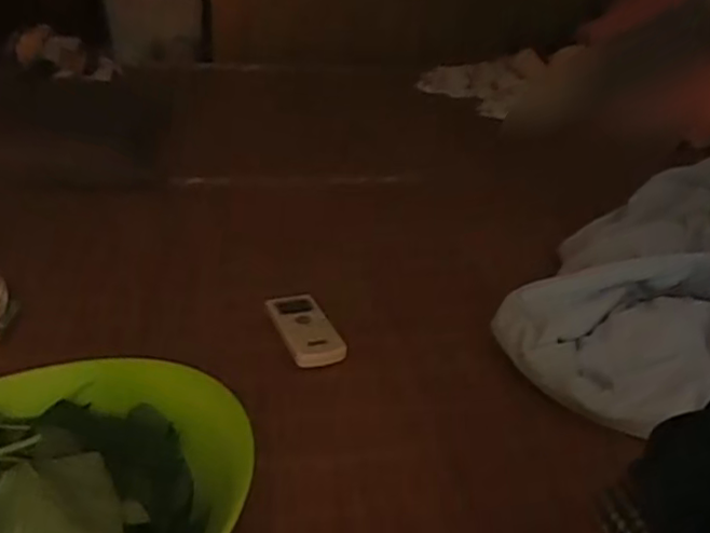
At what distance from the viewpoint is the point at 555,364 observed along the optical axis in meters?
0.69

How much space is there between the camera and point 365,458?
61.5 cm

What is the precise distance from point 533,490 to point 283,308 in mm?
344

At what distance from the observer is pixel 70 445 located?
0.48m

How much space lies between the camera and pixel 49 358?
749 millimetres

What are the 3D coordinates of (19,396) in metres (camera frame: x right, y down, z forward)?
(-0.260, 0.101, 0.535)

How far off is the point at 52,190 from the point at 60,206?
0.03m

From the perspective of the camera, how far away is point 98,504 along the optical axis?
422mm

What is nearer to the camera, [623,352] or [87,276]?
[623,352]

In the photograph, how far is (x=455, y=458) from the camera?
2.054ft

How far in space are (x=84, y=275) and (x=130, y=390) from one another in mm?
712

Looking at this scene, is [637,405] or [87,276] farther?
[87,276]

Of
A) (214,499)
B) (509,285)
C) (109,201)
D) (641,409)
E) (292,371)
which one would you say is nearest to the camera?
(214,499)

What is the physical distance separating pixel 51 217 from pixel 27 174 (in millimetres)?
84

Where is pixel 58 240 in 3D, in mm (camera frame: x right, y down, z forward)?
(-501, -45, 1166)

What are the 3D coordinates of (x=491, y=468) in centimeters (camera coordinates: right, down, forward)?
(12.3, 18.2, 61.8)

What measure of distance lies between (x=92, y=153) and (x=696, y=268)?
0.93 meters

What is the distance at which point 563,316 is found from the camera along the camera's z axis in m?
0.72

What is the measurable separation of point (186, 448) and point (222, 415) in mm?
37

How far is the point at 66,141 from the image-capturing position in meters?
1.17

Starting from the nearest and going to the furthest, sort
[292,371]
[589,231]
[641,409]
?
[641,409] → [292,371] → [589,231]

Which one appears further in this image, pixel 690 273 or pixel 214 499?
pixel 690 273

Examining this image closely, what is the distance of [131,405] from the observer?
1.785ft
